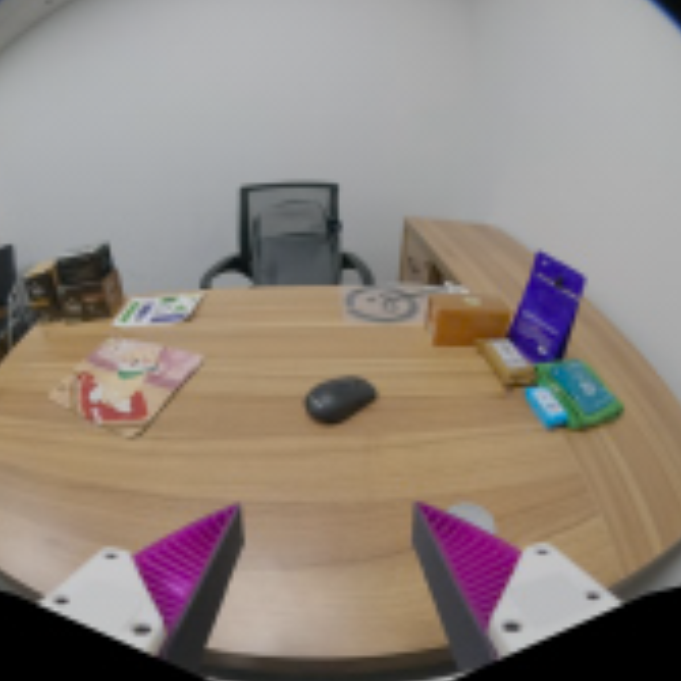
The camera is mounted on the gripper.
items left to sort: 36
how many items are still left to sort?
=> 36 items
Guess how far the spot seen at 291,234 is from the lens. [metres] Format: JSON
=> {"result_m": 1.341}
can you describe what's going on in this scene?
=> a gripper with two jaws is held over a desk in a room with plain pale walls. there's a computer mouse in the middle, with packets, boxes and printed items off to the sides. an office chair sits behind the desk.
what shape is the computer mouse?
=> it's a rounded oval.
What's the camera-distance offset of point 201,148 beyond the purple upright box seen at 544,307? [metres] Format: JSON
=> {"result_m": 0.983}
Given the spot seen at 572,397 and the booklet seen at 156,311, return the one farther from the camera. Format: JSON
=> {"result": "booklet"}
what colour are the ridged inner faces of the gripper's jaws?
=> bright magenta
